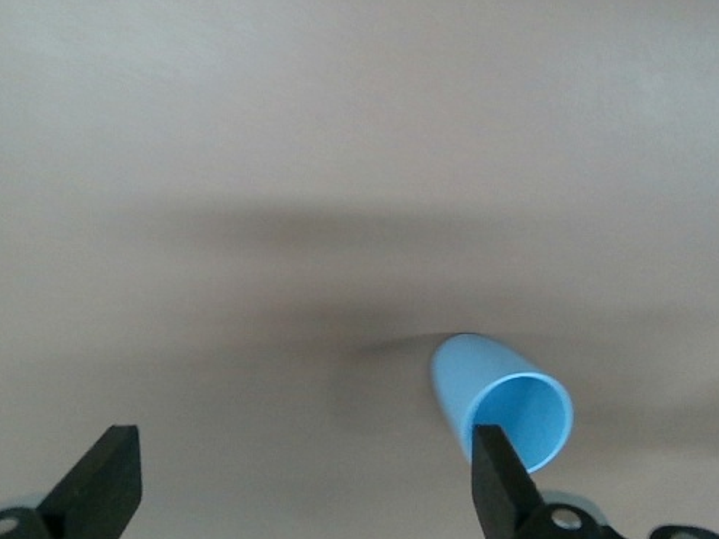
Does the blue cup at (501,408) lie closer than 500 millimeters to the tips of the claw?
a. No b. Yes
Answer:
b
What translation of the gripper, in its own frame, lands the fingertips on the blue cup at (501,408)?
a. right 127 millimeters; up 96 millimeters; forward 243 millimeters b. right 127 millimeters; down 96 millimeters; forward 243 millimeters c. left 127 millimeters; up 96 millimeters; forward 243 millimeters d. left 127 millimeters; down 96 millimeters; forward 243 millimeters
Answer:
b
